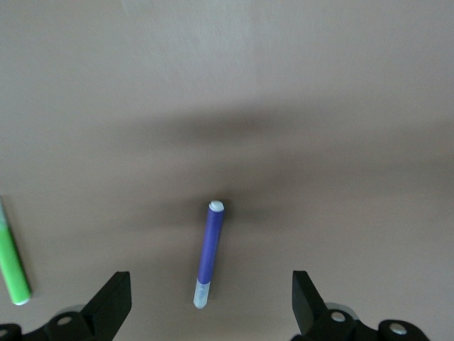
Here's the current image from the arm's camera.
In photo terms, if a rope tied to the green pen at [11, 269] is pulled leftwards, does the green pen at [11, 269] move toward the centre or away from the centre? away from the centre
Which has fewer pixel columns between it and the image's left edge: the green pen at [11, 269] or the purple pen at [215, 217]? the green pen
